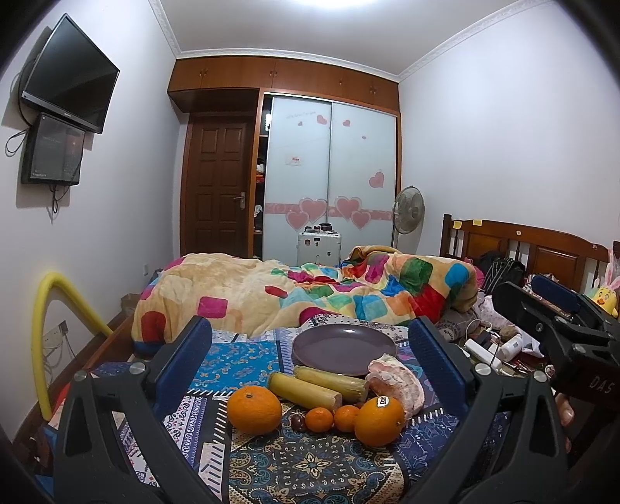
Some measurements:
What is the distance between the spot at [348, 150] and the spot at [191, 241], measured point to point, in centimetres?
207.1cm
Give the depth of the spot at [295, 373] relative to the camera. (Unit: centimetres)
32.1cm
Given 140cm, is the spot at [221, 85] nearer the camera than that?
no
